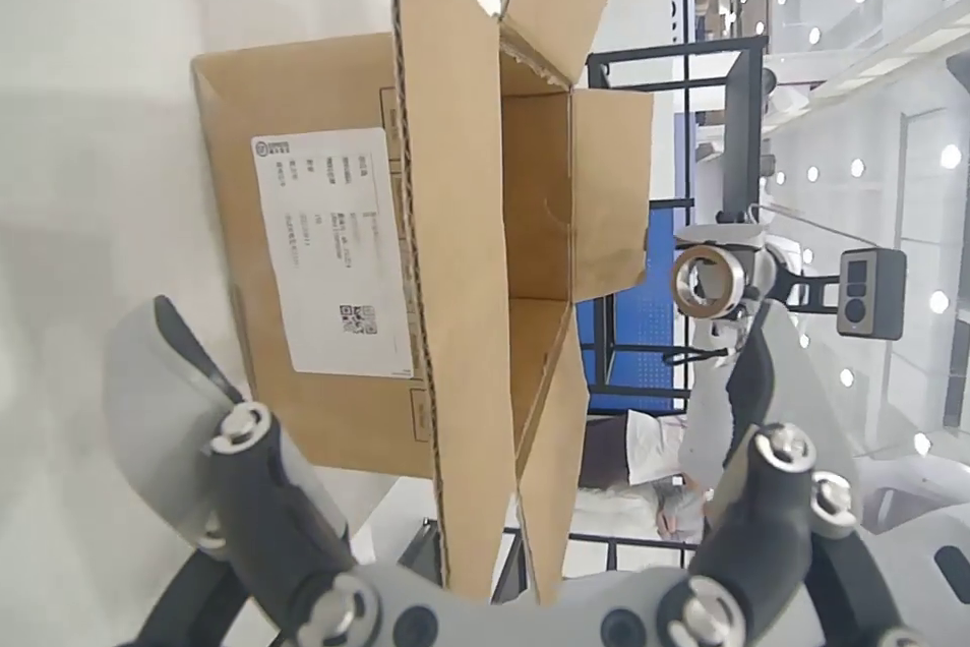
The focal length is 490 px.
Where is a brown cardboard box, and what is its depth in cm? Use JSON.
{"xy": [368, 146], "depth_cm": 22.3}
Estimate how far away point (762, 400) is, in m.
0.10
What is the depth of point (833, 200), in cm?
586.3
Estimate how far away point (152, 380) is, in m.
0.07
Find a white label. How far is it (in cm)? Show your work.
Pixel: (327, 188)
Edges: (317, 133), (347, 374)
Apparent span = sqrt((347 - 317)**2 + (374 - 133)**2) = 243 px
Real span ~ 12.2 cm
Distance from the camera = focal length * real span / apparent span = 490 * 12.2 / 243 = 24.6 cm
